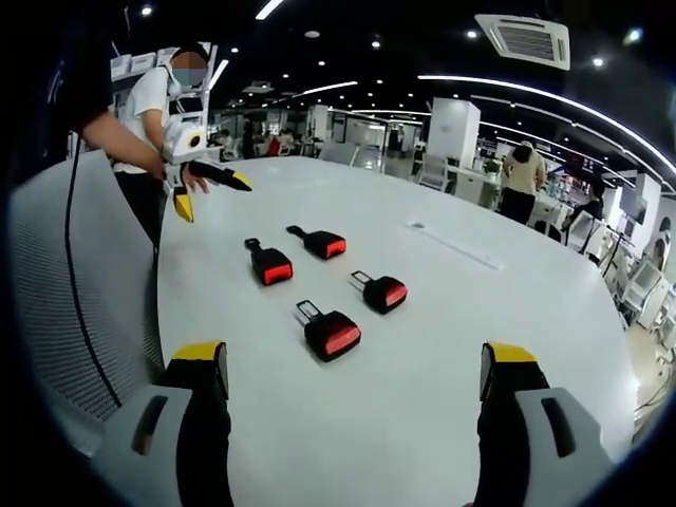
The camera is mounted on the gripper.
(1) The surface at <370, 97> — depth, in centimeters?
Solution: 525.3 centimeters
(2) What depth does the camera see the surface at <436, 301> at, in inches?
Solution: 13.1 inches
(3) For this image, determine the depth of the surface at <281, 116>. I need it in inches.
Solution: 226.8 inches
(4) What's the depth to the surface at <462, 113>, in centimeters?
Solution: 358.4 centimeters
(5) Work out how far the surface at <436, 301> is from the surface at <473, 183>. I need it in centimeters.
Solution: 406.6 centimeters
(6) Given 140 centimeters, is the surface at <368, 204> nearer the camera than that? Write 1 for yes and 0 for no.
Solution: 1
